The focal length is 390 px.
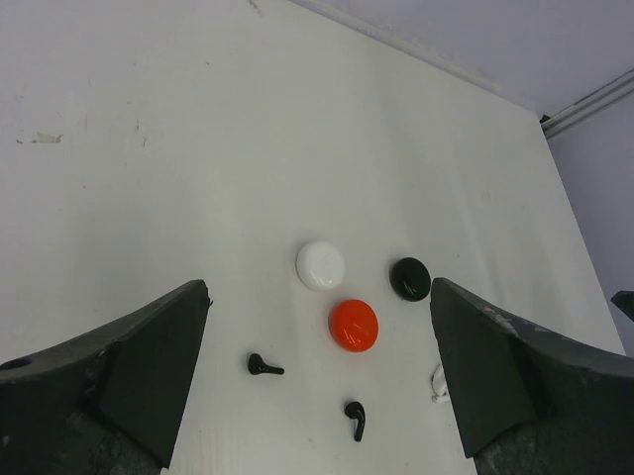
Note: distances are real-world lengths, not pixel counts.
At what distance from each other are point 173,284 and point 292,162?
0.178m

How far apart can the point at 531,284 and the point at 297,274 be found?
1.311 ft

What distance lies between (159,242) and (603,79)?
0.860 metres

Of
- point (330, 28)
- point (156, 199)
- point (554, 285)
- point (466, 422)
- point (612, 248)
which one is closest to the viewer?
point (466, 422)

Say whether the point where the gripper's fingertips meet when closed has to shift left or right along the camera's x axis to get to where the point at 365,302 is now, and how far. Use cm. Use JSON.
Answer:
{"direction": "right", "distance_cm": 4.2}

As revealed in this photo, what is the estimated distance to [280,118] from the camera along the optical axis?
417 mm

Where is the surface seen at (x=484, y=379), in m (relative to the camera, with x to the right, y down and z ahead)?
(0.042, 0.037, 0.100)

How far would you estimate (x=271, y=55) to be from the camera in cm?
44.3

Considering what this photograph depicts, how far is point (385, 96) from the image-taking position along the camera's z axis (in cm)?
53.8

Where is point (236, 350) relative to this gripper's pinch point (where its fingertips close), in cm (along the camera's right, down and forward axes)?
(-6.7, 7.1, 15.6)

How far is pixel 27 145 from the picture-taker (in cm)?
27.5

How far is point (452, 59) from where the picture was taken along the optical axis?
64.2 centimetres

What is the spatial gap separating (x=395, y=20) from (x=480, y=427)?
0.582 m

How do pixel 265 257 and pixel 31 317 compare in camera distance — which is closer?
pixel 31 317

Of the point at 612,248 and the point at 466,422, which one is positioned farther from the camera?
the point at 612,248

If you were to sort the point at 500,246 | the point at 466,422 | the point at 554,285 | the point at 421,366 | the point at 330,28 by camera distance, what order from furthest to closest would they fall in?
the point at 554,285
the point at 500,246
the point at 330,28
the point at 421,366
the point at 466,422

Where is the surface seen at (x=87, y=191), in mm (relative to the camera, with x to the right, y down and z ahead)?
(-176, -34, 286)

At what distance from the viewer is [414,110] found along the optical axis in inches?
22.30

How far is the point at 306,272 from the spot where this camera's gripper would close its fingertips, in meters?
0.201

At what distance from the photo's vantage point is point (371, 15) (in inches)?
21.26

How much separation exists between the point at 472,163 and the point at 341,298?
0.356m

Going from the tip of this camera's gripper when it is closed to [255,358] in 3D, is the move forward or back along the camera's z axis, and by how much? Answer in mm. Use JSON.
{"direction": "forward", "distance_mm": 155}

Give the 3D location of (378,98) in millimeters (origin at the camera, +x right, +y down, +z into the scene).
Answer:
(76, -189, 527)

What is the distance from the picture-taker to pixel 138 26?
0.360m

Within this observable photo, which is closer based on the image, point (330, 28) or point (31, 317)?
point (31, 317)

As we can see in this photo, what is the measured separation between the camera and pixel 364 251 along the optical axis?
16.36 inches

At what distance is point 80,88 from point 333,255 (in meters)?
0.255
